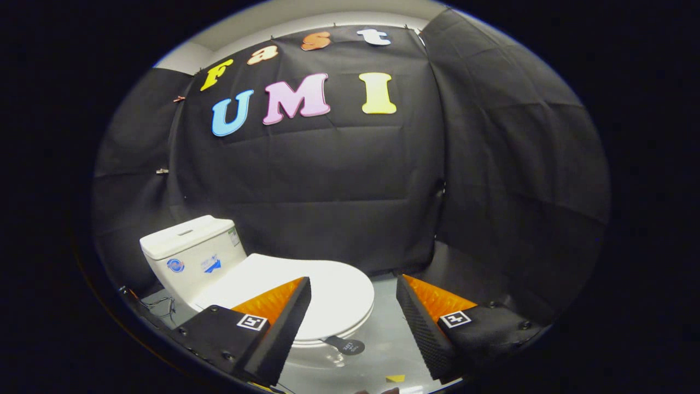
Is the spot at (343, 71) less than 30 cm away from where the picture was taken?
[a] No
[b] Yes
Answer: [a] No
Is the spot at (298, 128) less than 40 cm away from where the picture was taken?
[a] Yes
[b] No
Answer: [b] No
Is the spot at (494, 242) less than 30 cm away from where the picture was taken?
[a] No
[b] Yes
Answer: [a] No
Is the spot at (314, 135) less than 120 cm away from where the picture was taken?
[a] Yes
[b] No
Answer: [a] Yes
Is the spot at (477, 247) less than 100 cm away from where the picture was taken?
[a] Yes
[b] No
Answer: [a] Yes
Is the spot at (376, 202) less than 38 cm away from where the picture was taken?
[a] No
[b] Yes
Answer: [a] No
